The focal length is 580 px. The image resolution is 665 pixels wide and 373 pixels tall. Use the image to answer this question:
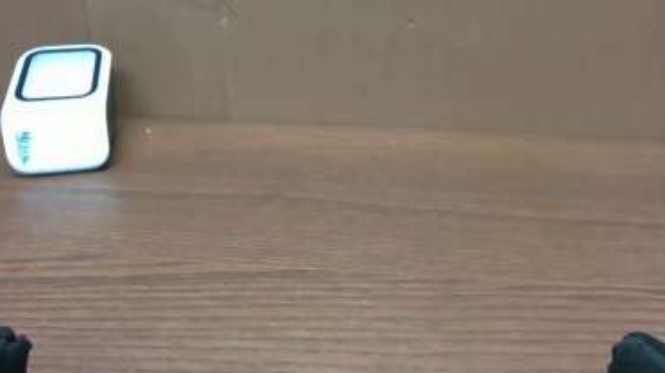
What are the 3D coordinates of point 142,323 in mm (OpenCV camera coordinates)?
(-118, 85, 366)

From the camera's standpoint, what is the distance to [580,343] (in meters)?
0.35

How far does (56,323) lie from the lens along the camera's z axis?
1.199ft

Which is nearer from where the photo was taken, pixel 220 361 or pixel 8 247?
pixel 220 361

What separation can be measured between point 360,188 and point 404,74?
155 mm

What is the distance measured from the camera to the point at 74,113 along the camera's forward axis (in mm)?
510

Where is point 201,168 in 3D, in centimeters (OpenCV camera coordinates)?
(-12.3, -1.7, 54.5)

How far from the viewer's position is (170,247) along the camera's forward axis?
1.430 feet

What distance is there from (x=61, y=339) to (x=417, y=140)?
382mm

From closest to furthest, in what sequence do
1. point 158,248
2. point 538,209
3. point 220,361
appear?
point 220,361, point 158,248, point 538,209

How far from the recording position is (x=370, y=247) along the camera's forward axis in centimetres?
43.8

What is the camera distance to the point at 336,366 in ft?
1.10

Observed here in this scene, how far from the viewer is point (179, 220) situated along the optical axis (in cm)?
46.8

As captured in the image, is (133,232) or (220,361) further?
(133,232)

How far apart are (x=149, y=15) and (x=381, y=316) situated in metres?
0.41

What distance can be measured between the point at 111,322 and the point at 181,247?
8.3cm

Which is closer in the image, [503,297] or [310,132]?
[503,297]

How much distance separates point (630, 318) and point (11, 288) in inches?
15.98

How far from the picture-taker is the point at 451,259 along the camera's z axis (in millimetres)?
425

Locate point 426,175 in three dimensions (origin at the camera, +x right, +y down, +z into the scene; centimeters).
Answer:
(8.7, -1.1, 53.8)

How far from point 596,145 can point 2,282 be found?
54.6 cm

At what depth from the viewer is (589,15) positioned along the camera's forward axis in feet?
1.81

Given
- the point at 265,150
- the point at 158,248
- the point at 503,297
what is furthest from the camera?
the point at 265,150
